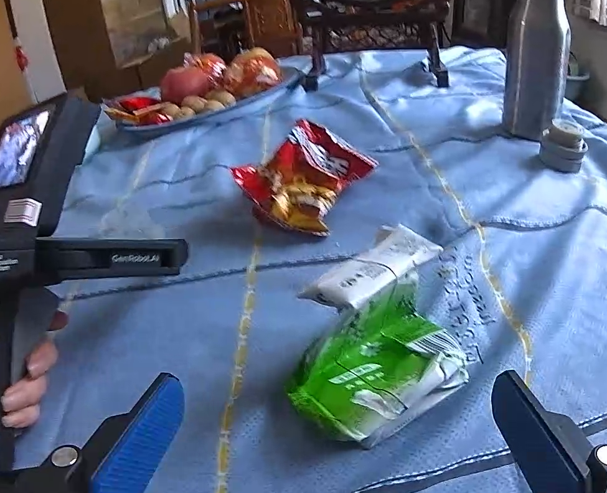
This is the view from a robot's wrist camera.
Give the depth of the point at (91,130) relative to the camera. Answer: 189 millimetres
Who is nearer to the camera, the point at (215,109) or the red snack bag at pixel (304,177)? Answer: the red snack bag at pixel (304,177)
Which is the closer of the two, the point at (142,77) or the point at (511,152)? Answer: the point at (511,152)
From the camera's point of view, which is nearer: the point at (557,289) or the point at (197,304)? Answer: the point at (557,289)
